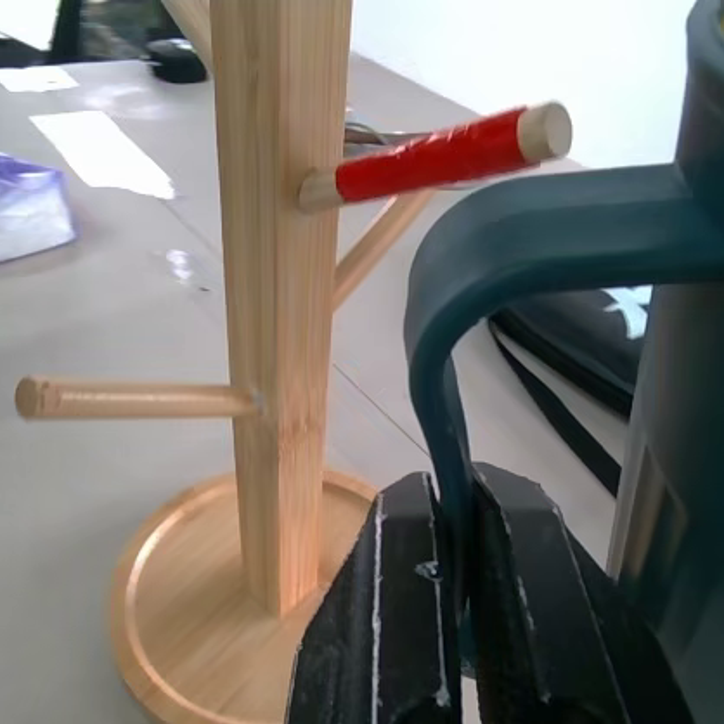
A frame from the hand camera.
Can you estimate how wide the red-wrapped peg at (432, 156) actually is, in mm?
11 millimetres

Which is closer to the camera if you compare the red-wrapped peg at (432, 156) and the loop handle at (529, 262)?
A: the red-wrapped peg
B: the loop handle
B

